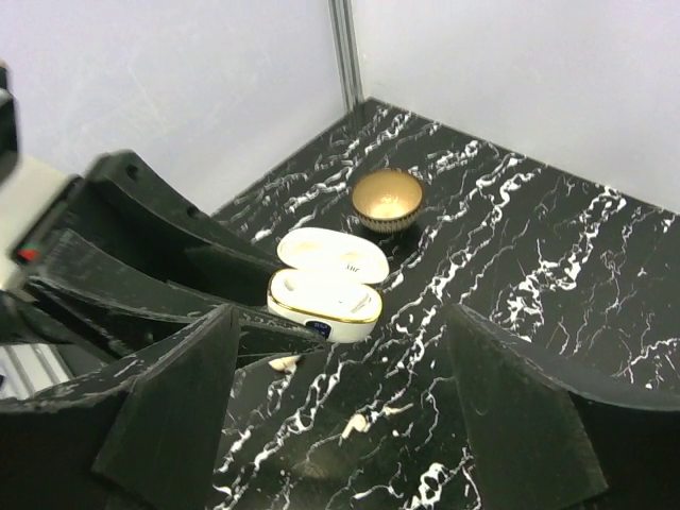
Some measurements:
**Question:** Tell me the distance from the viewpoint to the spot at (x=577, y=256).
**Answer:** 0.580 m

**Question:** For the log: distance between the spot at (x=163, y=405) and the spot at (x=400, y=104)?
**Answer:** 0.851 m

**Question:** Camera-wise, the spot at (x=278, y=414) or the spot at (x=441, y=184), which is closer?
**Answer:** the spot at (x=278, y=414)

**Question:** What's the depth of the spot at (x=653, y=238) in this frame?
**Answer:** 0.581 m

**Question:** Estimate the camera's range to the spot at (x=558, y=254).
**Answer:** 0.587 m

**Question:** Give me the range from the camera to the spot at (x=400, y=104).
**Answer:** 0.851 m

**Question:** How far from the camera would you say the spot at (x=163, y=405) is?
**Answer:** 0.090 m

